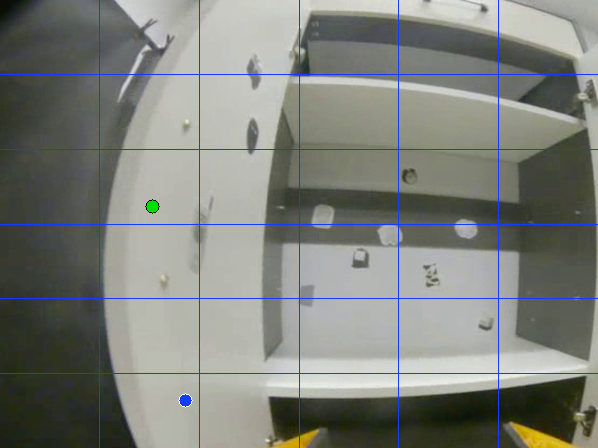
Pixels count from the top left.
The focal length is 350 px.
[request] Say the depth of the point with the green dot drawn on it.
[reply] Looking through the camera, the point with the green dot drawn on it is about 0.160 meters away.
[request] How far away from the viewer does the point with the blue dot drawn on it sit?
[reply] The camera is separated from the point with the blue dot drawn on it by 0.172 meters.
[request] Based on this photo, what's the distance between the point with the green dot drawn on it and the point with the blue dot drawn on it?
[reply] The direct distance between the point with the green dot drawn on it and the point with the blue dot drawn on it works out to 0.121 meters.
